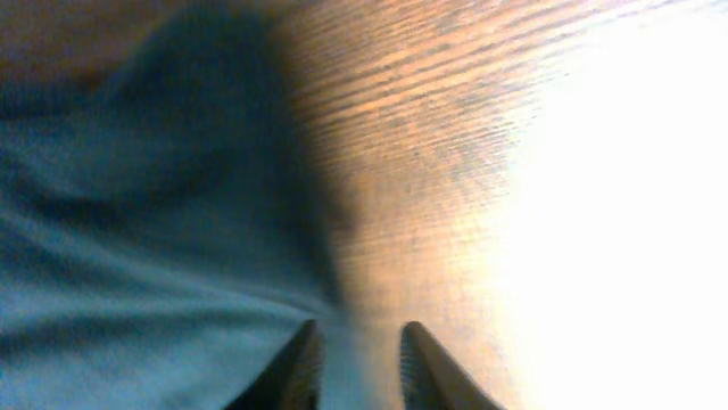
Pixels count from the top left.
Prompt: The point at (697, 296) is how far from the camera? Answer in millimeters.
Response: 106 mm

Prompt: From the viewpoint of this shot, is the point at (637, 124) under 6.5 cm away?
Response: nope

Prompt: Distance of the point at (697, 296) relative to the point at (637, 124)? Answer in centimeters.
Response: 5.9 cm

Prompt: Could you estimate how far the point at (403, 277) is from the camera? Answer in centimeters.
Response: 12.2 cm

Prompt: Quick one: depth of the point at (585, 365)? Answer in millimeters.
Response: 126 mm

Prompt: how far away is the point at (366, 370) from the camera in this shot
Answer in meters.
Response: 0.148 m

